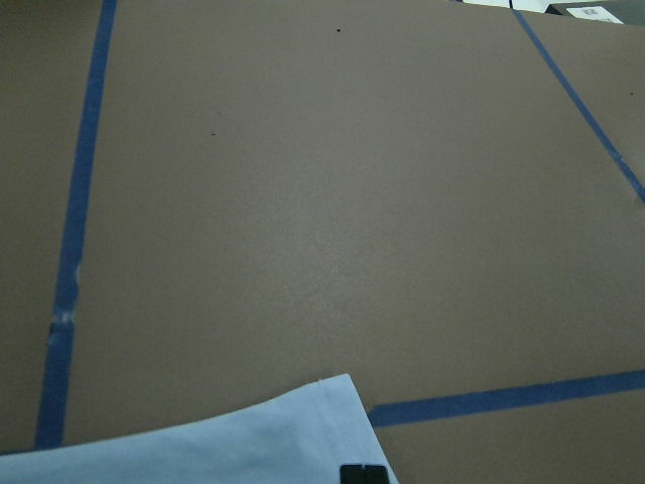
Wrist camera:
Prompt: Depth to the surface at (270, 209), please. Report lengths in mm.
Response: around 277 millimetres

Prompt: The surface at (210, 20) is how far from the camera? Report lengths in mm.
Response: around 377 millimetres

Prompt: Range to the surface at (30, 269)? Report lengths in mm.
Response: around 224 millimetres

Prompt: Which one is closer up, the surface at (185, 321) or the surface at (258, 124)?
Response: the surface at (185, 321)

Prompt: How far does the surface at (310, 402) lie from the point of view of this shot? Report lengths in mm.
Response: around 209 millimetres

Prompt: Determine whether the surface at (88, 332) is located at a distance greater than 400 millimetres from the camera. Reply YES or NO.
Response: NO

